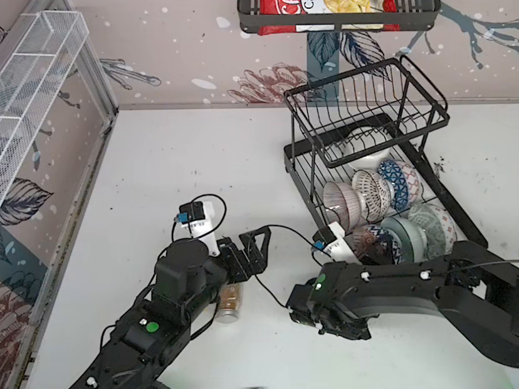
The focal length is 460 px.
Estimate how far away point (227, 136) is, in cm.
124.8
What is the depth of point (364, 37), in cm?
113.3
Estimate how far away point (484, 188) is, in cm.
106.2
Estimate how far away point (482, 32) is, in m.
1.119
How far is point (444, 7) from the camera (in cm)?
106.0
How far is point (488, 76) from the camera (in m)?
1.220
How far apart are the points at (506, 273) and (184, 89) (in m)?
0.959
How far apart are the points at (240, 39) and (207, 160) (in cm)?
31.1
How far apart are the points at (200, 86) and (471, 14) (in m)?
0.708
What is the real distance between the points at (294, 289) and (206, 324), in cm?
15.6
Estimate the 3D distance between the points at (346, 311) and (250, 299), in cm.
31.6
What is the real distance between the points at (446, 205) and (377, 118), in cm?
28.8
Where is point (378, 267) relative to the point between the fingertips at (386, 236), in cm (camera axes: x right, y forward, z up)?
-3.0, -9.9, -3.0
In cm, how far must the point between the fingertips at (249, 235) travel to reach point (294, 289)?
12.4
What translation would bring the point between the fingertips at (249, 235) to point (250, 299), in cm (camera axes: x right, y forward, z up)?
-0.9, 8.2, -14.2
